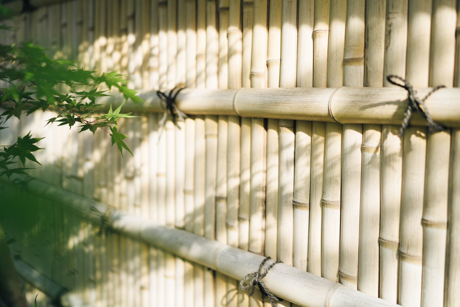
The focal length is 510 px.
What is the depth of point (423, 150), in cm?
83.4
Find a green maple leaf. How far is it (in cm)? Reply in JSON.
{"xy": [117, 113], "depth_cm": 86.9}
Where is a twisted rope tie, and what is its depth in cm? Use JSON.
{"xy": [416, 105], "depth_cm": 81.0}
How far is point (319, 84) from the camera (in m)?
0.955
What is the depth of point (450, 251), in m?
0.814
